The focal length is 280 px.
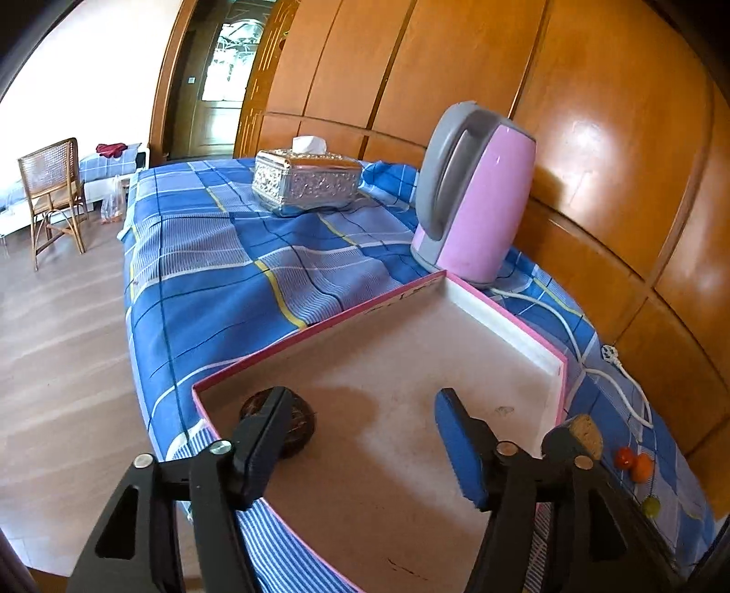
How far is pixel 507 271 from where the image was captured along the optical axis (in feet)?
1.577

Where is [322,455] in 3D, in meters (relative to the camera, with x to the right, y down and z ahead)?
(-0.023, 0.080, 0.148)

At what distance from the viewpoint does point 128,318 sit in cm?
21.2

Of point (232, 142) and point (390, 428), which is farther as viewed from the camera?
point (232, 142)

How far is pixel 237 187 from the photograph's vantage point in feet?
1.596

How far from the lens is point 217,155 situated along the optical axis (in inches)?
118.91

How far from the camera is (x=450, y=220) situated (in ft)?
1.088

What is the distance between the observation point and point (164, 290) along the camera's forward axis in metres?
0.217

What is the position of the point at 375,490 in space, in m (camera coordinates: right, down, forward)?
(0.007, 0.099, 0.139)

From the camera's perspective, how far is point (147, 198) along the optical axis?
375mm

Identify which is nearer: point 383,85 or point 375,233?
point 375,233

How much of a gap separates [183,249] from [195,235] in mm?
39

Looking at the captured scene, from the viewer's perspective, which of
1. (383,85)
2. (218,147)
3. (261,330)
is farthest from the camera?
(218,147)

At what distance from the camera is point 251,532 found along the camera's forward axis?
10.8cm

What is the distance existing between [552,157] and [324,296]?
0.495 meters

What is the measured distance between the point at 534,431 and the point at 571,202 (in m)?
0.428

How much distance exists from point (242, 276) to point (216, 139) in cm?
404.6
